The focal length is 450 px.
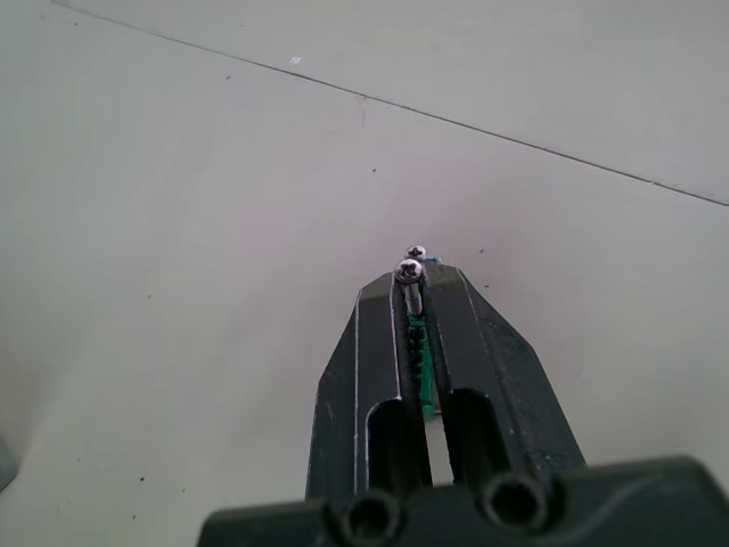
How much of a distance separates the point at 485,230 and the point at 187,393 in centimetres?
9.5

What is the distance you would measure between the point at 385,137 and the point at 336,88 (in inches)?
1.40

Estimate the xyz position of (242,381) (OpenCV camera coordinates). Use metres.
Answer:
(-0.032, 0.029, 0.115)

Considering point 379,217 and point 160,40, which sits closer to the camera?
point 379,217

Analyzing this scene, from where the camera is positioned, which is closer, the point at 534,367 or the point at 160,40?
the point at 534,367

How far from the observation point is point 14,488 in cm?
11.1

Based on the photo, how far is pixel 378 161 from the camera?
0.505 feet

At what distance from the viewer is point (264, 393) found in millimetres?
111

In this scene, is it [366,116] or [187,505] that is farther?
[366,116]

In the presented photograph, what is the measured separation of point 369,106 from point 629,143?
0.302ft

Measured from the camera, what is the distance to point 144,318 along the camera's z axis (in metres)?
0.130

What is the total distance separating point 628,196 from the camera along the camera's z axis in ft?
0.451

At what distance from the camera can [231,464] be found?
0.105 m

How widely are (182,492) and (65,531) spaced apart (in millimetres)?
29

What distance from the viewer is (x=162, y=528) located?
0.101 meters

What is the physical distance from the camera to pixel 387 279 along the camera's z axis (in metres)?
0.097

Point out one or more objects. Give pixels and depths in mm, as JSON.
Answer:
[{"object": "small screw", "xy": [408, 271], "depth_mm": 94}]

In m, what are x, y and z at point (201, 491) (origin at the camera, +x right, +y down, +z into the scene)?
(-0.039, 0.052, 0.103)
